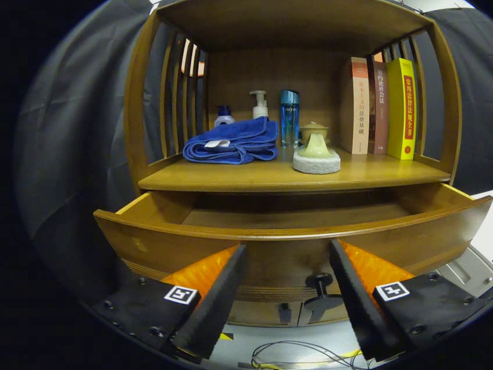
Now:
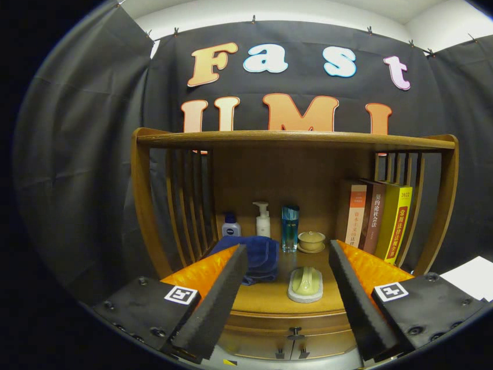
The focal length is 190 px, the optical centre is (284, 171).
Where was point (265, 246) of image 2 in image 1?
[262, 121]
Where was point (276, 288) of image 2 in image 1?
[276, 165]
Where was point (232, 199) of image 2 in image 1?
[227, 95]
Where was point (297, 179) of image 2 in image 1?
[295, 71]
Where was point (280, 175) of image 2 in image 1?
[278, 68]
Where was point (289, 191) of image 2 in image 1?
[288, 83]
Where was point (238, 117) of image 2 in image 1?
hidden
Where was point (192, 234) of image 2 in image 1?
[180, 115]
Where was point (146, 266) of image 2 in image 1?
hidden
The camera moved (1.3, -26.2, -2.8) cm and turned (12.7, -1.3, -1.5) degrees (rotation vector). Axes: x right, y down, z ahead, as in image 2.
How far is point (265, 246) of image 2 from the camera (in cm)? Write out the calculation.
Match in image 1: (262, 121)
Lens distortion: too large to triangulate
Depth by eye: about 46.1 cm
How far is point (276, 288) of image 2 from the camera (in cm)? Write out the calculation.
Match in image 1: (276, 165)
Lens distortion: too large to triangulate
Depth by eye: about 37.4 cm
